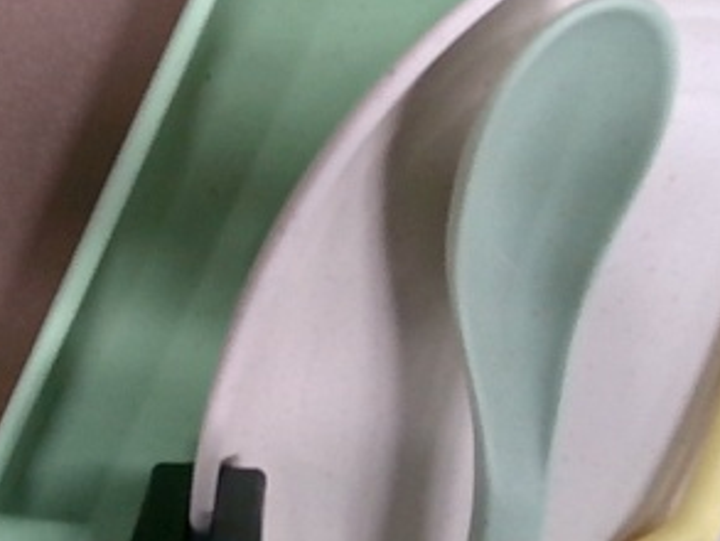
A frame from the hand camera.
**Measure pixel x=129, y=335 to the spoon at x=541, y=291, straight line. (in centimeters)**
Approx. 6.9cm

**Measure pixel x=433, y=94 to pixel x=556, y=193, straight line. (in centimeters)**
Approx. 2.4cm

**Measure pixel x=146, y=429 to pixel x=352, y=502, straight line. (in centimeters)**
Approx. 3.9cm

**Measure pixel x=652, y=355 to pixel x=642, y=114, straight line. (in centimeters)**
Approx. 5.8cm

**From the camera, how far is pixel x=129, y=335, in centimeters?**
Approx. 16.1cm

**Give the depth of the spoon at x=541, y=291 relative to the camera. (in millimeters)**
Approx. 157mm

